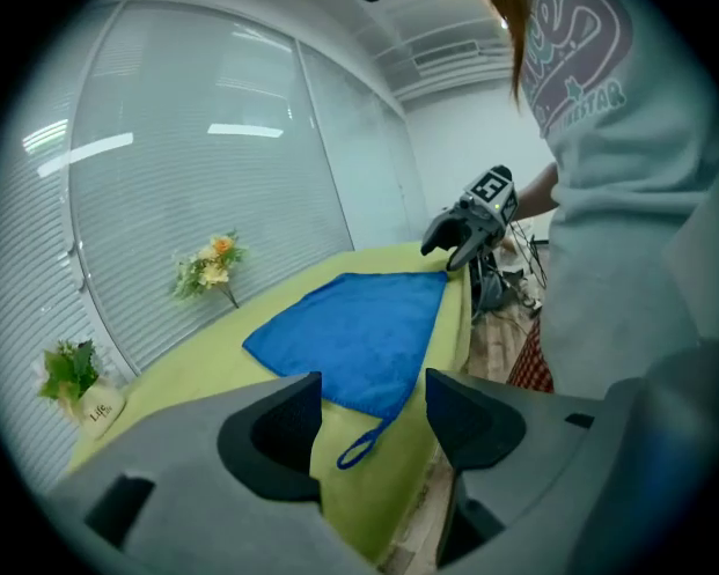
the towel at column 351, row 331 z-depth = 0.234 meters.
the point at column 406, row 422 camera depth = 0.108 meters.
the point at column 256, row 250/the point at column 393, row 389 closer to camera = The point at column 393, row 389.
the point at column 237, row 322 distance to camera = 0.390 meters.
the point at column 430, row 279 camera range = 0.311 meters.
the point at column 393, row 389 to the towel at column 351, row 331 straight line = 0.109 meters.
